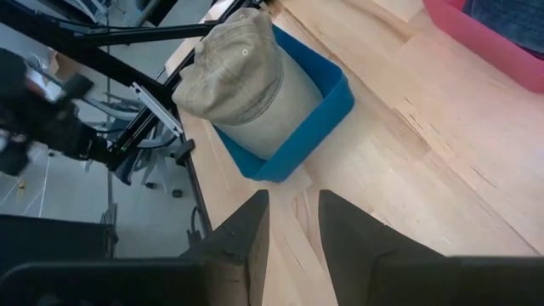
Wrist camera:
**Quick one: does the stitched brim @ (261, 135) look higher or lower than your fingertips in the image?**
In the image, the stitched brim @ (261, 135) appears higher than the fingertips.

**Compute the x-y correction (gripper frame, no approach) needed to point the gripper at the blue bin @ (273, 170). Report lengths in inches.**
To line the gripper up with the blue bin @ (273, 170) in its own frame, it should move 0.3 in left and 3.9 in down.

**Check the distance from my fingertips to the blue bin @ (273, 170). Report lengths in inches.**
roughly 10.8 in

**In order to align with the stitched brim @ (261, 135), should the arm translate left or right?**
It's left for the stitched brim @ (261, 135).

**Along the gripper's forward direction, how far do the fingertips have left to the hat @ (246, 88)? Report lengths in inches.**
Approximately 10.5 in.

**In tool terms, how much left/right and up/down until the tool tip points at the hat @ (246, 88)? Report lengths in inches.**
Shift it 1.6 in left and 0.4 in up.

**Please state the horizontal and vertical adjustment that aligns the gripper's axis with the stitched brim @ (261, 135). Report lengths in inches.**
The gripper should go 0.9 in left and 2.1 in down.

